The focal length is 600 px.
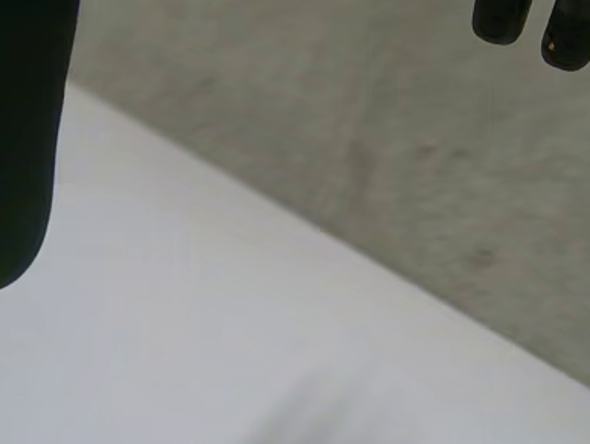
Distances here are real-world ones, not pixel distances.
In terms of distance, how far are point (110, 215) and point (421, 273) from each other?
36.5 centimetres

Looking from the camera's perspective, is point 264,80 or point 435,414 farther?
point 264,80

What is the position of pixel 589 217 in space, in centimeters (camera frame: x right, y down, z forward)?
(31.5, -0.5, 63.2)

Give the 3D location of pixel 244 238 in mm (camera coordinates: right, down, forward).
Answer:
(-56, 19, 684)

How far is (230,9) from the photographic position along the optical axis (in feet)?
2.529

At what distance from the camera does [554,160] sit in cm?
63.6

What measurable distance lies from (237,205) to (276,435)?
13.02 inches

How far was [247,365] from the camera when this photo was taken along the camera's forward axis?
20.67 inches

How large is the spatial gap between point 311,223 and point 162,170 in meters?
0.200

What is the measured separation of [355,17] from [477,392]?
43.8 cm

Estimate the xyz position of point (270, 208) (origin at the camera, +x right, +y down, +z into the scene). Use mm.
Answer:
(-30, -18, 764)

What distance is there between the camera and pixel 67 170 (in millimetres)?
664

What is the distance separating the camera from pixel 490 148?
0.662m

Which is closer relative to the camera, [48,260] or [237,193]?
[48,260]

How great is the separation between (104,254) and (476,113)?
1.379 ft

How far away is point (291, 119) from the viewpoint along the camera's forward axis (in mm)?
763

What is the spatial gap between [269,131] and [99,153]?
0.211 metres

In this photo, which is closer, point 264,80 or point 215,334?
point 215,334

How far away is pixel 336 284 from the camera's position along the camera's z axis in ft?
2.210

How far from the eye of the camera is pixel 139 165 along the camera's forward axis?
73.8cm

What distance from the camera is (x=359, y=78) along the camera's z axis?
0.713 meters
